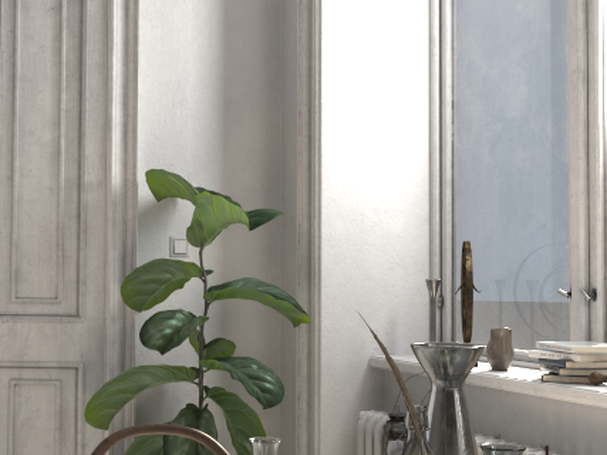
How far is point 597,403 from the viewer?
359 centimetres

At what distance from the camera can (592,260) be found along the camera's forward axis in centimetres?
408

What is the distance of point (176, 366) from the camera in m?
4.47

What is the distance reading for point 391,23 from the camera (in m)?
4.87

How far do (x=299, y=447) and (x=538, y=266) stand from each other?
3.74 feet

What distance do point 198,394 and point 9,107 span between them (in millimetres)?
1333

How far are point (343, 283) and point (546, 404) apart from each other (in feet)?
3.51

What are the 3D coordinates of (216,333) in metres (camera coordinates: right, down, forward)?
(-0.34, 0.41, 4.93)

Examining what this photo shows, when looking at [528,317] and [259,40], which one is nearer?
[528,317]

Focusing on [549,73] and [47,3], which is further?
[47,3]

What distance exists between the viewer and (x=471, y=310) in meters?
4.25

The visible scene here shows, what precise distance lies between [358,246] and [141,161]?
89 centimetres

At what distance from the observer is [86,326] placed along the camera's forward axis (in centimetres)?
475

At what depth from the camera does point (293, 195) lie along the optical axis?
16.2 ft

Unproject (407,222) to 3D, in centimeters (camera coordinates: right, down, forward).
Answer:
(39, -2, 488)

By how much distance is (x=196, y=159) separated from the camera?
16.1 feet

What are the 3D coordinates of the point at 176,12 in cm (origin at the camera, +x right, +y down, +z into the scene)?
(-49, -84, 489)

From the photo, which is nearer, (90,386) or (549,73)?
(549,73)

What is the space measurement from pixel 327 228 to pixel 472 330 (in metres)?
0.65

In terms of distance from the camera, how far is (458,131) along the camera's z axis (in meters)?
4.83

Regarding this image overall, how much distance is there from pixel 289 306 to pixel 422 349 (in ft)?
8.36
